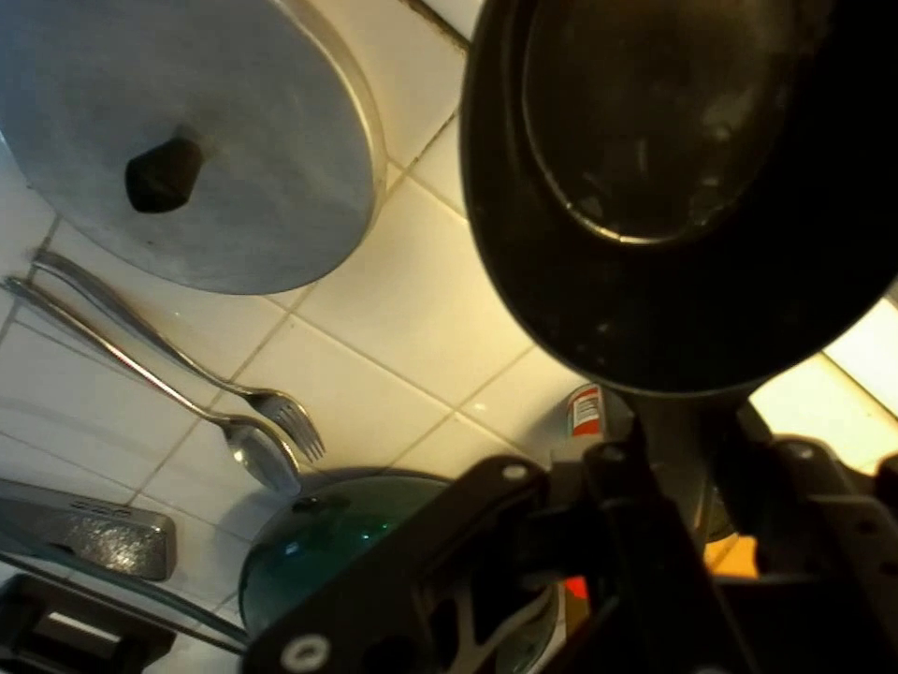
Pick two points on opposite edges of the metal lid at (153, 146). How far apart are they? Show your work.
Physical span ≈ 15.4 cm
Edges: (9, 146), (383, 146)
Span in pixels = 383 - 9 = 374 px
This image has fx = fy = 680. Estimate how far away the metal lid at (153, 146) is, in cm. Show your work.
Distance = focal length × physical span / span in pixels = 680 × 15.4 / 374 = 28.0 cm
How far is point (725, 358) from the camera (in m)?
0.14
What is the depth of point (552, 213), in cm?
15.8
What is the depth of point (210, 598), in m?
0.58
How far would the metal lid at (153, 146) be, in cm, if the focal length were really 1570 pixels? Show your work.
Distance = focal length × physical span / span in pixels = 1570 × 15.4 / 374 = 64.6 cm
